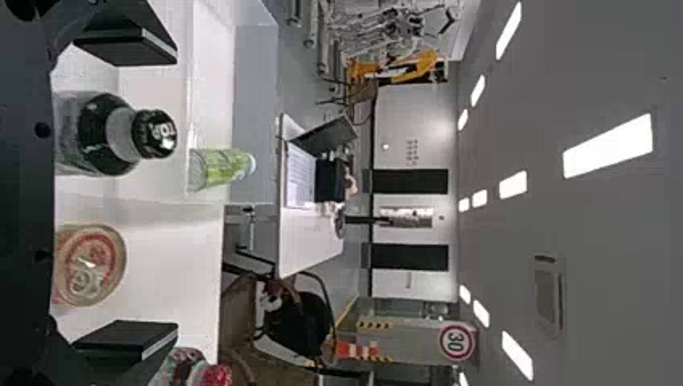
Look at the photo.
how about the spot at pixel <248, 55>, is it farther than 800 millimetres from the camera nope
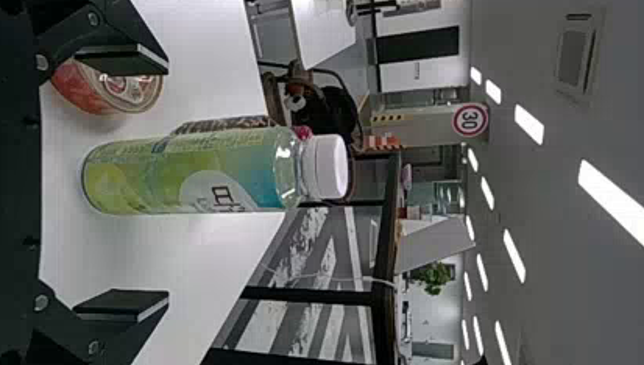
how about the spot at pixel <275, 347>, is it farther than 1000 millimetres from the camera yep
